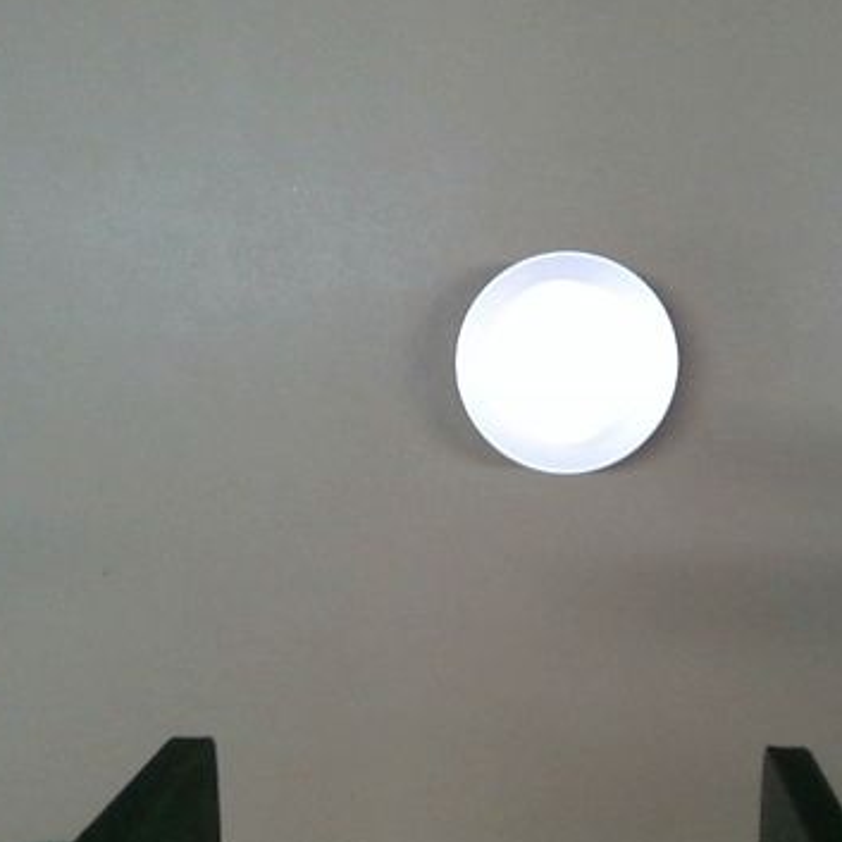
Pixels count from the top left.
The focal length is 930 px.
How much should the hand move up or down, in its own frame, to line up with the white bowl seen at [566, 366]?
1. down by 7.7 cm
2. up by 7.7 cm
2
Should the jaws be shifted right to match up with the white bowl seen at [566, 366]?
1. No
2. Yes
2
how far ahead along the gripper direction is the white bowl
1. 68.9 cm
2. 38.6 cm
2
